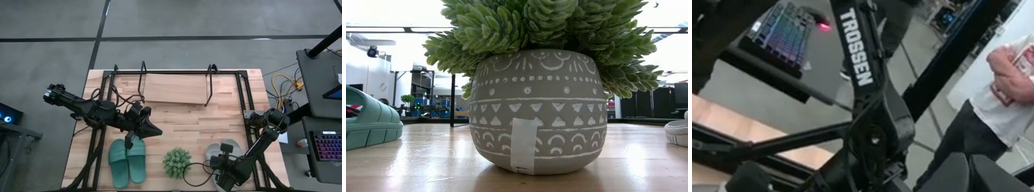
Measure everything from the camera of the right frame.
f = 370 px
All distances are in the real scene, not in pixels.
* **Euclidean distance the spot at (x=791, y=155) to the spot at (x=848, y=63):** 0.401 meters
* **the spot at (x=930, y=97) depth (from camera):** 0.643 meters
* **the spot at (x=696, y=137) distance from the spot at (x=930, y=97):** 0.409 meters
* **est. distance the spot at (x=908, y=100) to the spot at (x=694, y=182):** 0.363 meters
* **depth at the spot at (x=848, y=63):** 0.456 meters
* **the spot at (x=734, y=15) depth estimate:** 0.535 meters
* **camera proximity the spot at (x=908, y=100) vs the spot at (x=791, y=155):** the spot at (x=908, y=100)
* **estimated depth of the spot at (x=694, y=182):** 0.634 meters
